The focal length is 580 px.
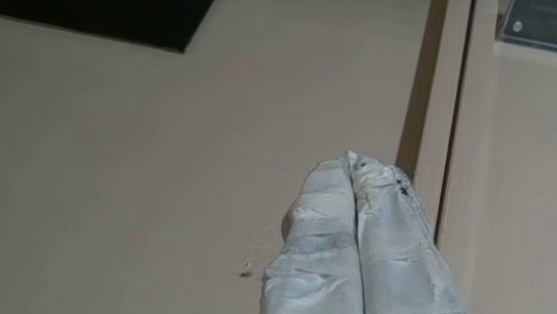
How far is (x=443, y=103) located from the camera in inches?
14.05

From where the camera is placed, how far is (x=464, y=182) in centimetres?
32.9

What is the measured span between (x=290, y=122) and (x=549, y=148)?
0.16 metres

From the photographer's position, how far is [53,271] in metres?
0.30

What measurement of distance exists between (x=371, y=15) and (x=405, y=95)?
0.266ft

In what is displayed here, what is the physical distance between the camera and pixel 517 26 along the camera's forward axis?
0.40 m

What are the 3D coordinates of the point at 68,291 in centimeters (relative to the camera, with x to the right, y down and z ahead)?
(-10.7, 6.9, 29.6)

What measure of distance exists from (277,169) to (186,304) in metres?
0.10

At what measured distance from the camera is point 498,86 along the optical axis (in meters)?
0.39

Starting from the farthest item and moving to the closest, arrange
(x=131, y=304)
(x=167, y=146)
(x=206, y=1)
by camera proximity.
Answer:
(x=206, y=1) > (x=167, y=146) > (x=131, y=304)

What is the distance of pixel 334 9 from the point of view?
430mm

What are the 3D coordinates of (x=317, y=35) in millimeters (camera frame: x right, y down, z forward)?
(28, -84, 413)

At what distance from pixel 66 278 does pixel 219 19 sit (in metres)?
0.21

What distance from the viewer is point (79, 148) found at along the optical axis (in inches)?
13.92

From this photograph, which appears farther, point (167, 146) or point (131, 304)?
point (167, 146)

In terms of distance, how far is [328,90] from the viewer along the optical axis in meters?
0.38

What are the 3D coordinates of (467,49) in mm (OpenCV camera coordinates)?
(130, -73, 395)

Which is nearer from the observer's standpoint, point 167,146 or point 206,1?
point 167,146

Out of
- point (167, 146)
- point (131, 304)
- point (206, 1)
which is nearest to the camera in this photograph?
point (131, 304)

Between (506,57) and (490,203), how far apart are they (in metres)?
0.13

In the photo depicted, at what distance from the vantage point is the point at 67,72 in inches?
15.42

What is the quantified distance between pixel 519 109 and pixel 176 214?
0.750 ft
